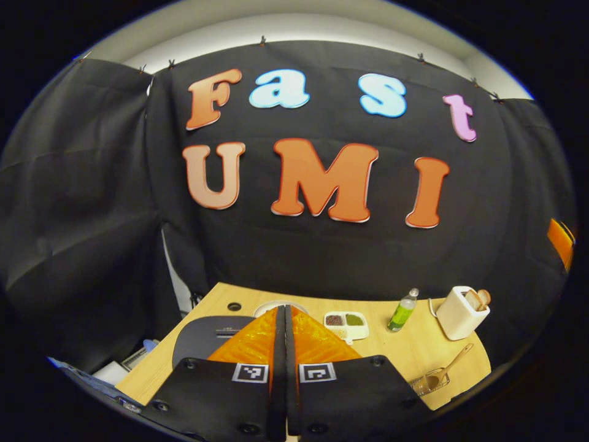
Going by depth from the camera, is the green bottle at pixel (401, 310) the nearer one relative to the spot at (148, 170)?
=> Yes
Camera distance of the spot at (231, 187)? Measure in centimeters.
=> Maybe 74.3 cm.
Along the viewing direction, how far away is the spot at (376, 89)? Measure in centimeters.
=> Approximately 53.5 cm.
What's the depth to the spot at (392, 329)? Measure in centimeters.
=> I'd estimate 52.7 cm.
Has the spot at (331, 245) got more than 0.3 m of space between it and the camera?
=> Yes
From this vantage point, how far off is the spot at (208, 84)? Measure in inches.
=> The spot at (208, 84) sits about 24.7 in away.
